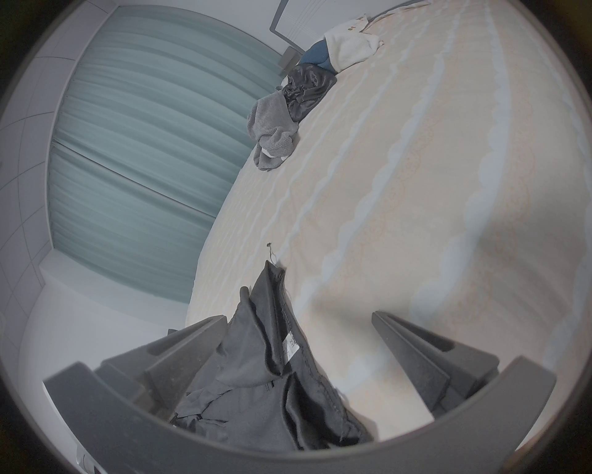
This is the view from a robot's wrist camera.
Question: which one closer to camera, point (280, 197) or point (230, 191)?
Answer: point (280, 197)

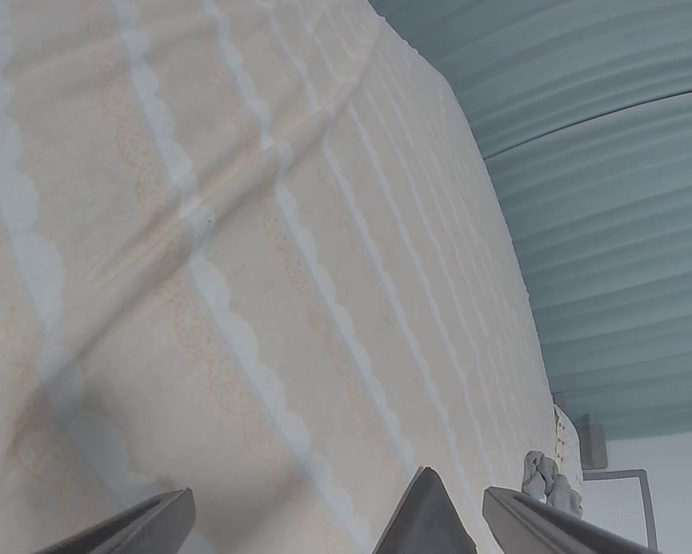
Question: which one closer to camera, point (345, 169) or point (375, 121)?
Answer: point (345, 169)

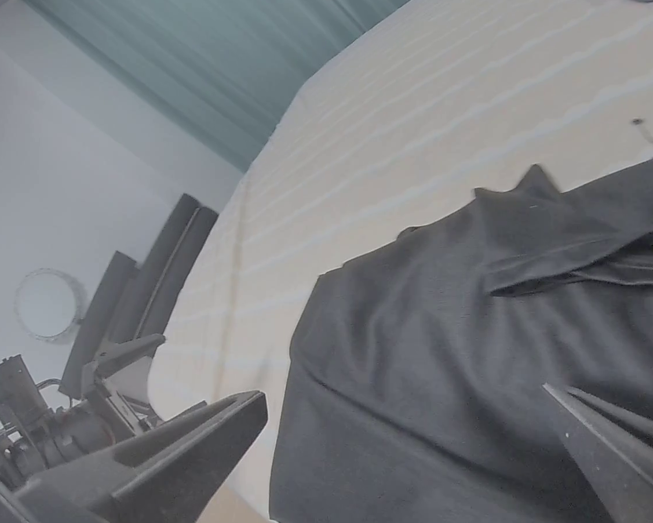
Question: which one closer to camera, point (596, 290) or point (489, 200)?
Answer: point (596, 290)

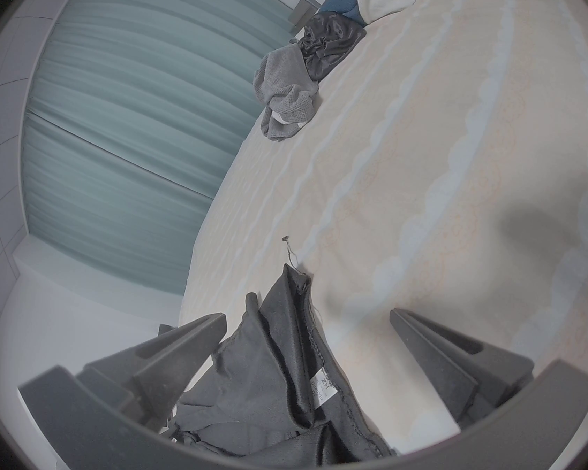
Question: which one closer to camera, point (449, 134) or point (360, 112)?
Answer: point (449, 134)

